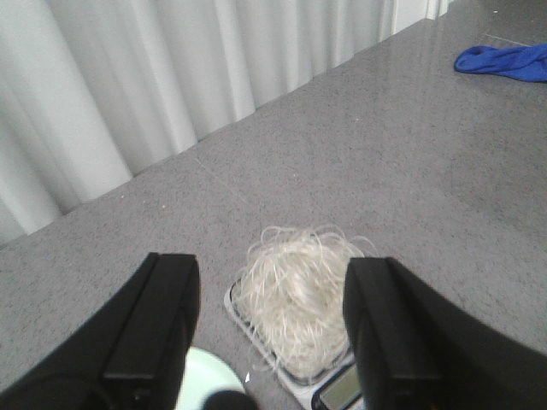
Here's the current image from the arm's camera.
[INFO] further back: the spot at (435, 178) or the spot at (308, 120): The spot at (308, 120)
[INFO] the spot at (173, 60) depth estimate: 0.658 m
[INFO] camera-to-spot at (438, 362) distance: 0.079 m
[INFO] depth reading for the spot at (238, 242): 0.580 m
[INFO] the spot at (233, 32) depth: 0.689 m
[INFO] distance camera to the spot at (25, 178): 0.598 m
